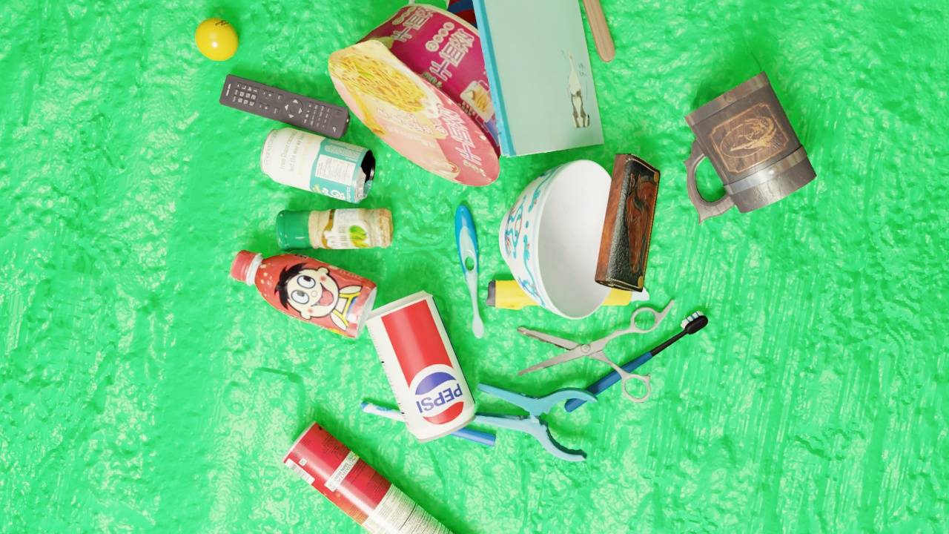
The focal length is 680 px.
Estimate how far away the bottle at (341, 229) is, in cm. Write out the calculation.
Opposite edges: (276, 229), (393, 228)
True size across the line of sight ~ 11.6 cm
Apparent size = sqrt((393 - 276)**2 + (229 - 228)**2) = 117 px
Depth = focal length * true size / apparent size = 680 * 11.6 / 117 = 67.4 cm
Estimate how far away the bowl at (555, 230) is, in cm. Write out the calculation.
Opposite edges: (572, 161), (572, 319)
True size across the line of sight ~ 14.9 cm
Apparent size = 319 - 161 = 158 px
Depth = focal length * true size / apparent size = 680 * 14.9 / 158 = 64.1 cm
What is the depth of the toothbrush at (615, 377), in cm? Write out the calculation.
Opposite edges: (565, 409), (705, 316)
True size across the line of sight ~ 16.9 cm
Apparent size = sqrt((705 - 565)**2 + (409 - 316)**2) = 168 px
Depth = focal length * true size / apparent size = 680 * 16.9 / 168 = 68.4 cm
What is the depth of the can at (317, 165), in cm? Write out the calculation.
Opposite edges: (262, 149), (373, 179)
True size across the line of sight ~ 11.3 cm
Apparent size = sqrt((373 - 262)**2 + (179 - 149)**2) = 115 px
Depth = focal length * true size / apparent size = 680 * 11.3 / 115 = 66.8 cm
